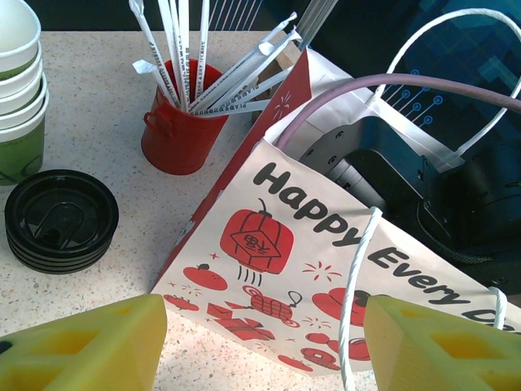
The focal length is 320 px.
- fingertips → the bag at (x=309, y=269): 11.5 centimeters
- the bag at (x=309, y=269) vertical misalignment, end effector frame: down by 6.2 centimeters
